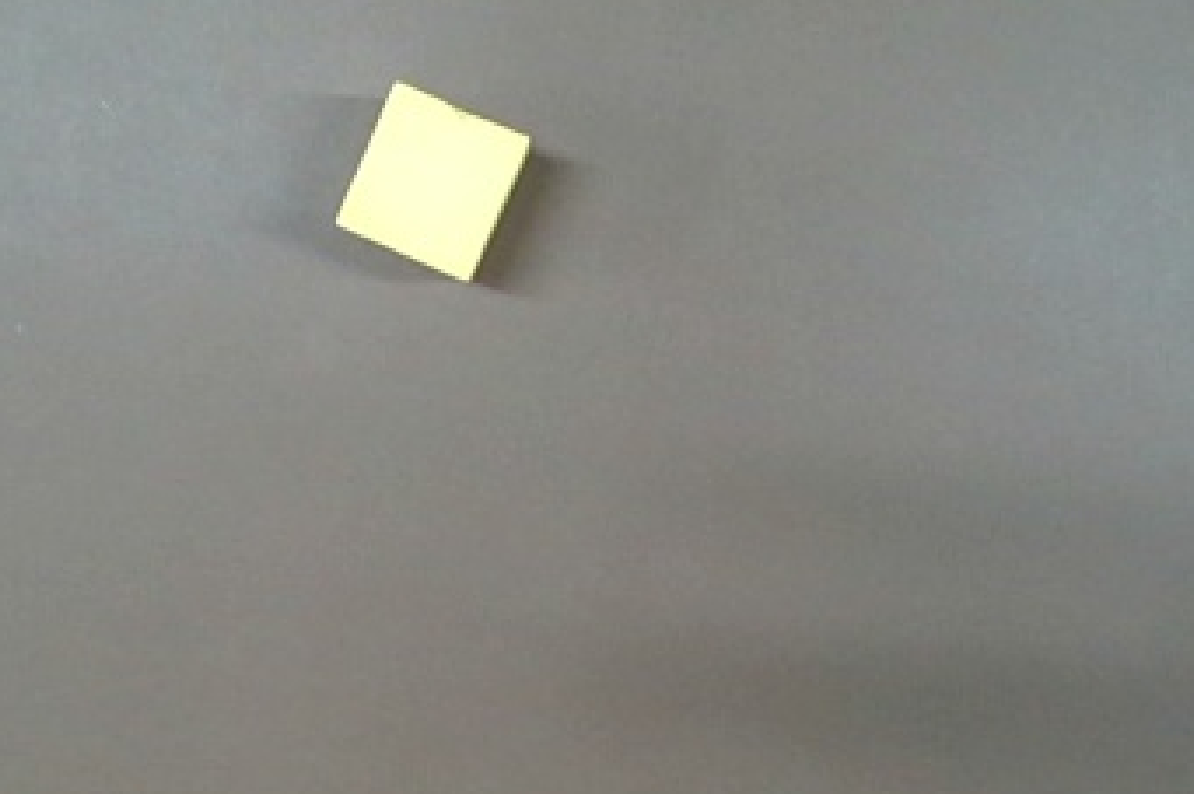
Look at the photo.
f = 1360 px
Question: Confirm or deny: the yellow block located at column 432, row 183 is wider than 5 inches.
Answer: no

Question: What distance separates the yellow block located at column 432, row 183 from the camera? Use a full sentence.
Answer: Along the camera's viewing axis, the yellow block located at column 432, row 183 is 21.6 inches out.

